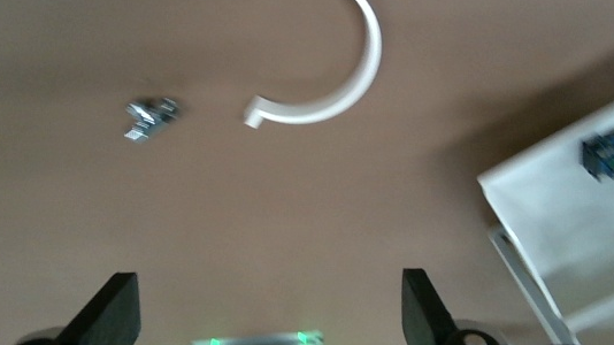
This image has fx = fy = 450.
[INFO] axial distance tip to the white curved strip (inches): 13
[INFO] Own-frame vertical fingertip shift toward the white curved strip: up
